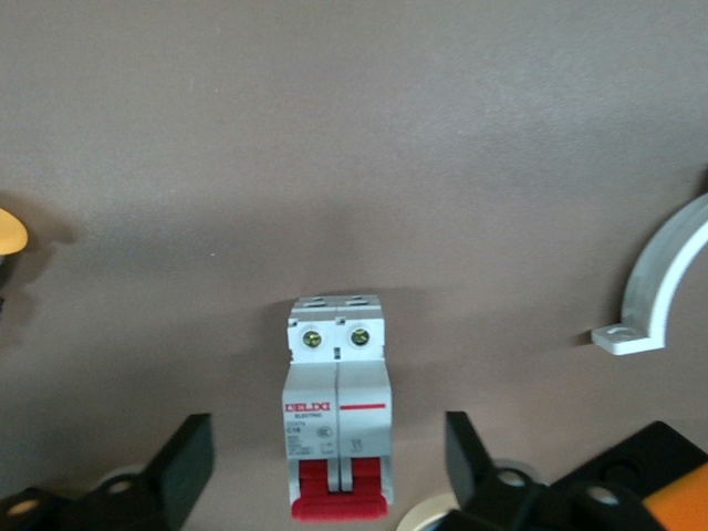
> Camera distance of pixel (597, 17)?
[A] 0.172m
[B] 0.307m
A
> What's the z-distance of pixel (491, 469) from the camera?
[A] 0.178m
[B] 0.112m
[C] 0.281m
B
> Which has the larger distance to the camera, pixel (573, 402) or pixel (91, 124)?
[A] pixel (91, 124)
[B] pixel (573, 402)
B
